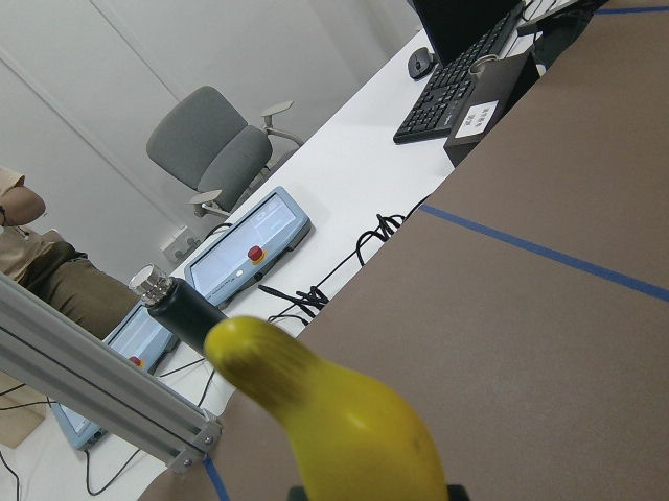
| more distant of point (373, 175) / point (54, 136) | Point (54, 136) |
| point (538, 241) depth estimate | 19.4 inches |
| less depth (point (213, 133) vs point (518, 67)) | Point (518, 67) |
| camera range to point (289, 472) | 18.6 inches |
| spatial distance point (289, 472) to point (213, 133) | 71.7 inches |
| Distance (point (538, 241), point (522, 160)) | 5.6 inches |
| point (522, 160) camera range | 23.2 inches |
